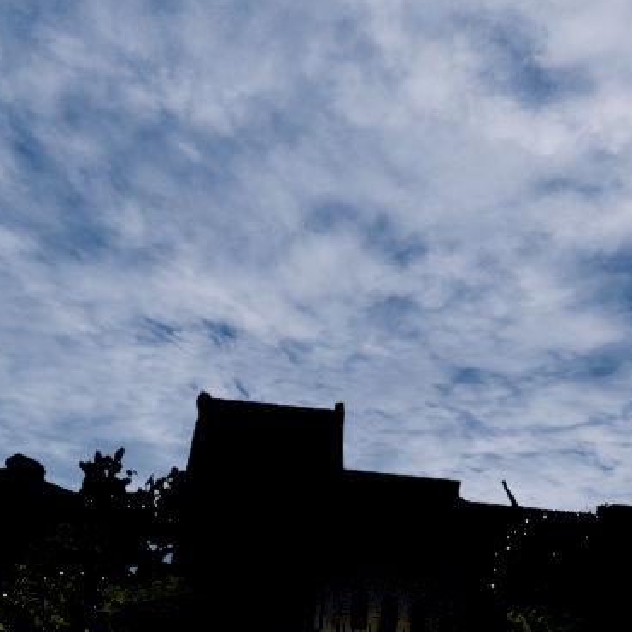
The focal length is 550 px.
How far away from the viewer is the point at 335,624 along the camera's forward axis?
16441mm

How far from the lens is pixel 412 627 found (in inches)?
645

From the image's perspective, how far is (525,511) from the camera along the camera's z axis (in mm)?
17166

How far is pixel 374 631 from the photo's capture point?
16.3 metres

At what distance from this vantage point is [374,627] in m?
16.3
